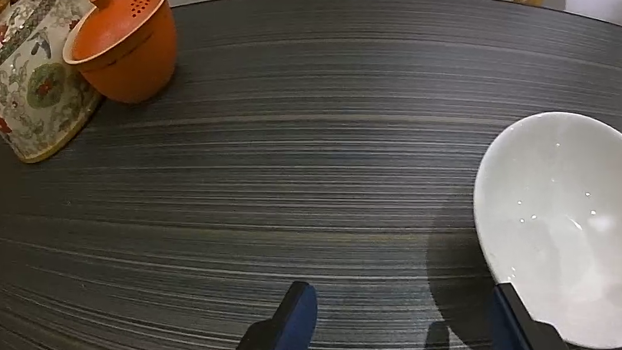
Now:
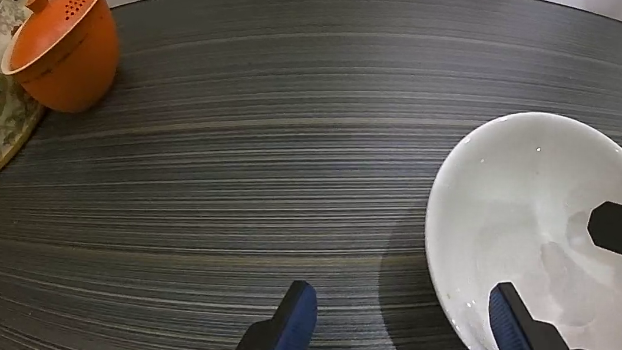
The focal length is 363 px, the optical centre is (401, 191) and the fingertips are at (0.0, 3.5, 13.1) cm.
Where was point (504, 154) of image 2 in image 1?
[534, 150]
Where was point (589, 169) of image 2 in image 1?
[611, 167]
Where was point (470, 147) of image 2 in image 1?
[504, 143]
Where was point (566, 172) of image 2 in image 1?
[590, 169]
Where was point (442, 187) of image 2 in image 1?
[483, 177]
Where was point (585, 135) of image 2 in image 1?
[607, 135]
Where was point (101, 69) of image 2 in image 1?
[160, 64]
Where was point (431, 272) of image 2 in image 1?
[482, 249]
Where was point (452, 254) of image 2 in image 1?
[495, 238]
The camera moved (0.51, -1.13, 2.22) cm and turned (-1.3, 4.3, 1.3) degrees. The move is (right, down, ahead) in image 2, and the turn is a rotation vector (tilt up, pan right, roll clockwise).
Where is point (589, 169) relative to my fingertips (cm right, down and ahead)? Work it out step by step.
In image 1: (611, 167)
Lens distortion: too large to triangulate
Estimated depth ≈ 14.6 cm
Right of the camera ≈ 8.4 cm
Down from the camera ≈ -1.0 cm
From the fingertips = (right, down, depth) − fingertips = (8.4, -1.0, 14.6) − (0.0, 3.5, 13.1) = (8.4, -4.5, 1.5) cm
If I closed now, would that point be between the fingertips? no
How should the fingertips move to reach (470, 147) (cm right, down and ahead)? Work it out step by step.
In image 1: (504, 143)
Lens distortion: too large to triangulate
Estimated depth ≈ 12.9 cm
Right of the camera = (x − centre x) × depth ÷ focal length = (470 − 401) × 12.9 ÷ 363 = 2.5 cm
Down from the camera = (y − centre y) × depth ÷ focal length = (147 − 191) × 12.9 ÷ 363 = -1.6 cm
From the fingertips = (right, down, depth) − fingertips = (2.5, -1.6, 12.9) − (0.0, 3.5, 13.1) = (2.5, -5.1, -0.2) cm
If I closed now, would that point be between the fingertips? no
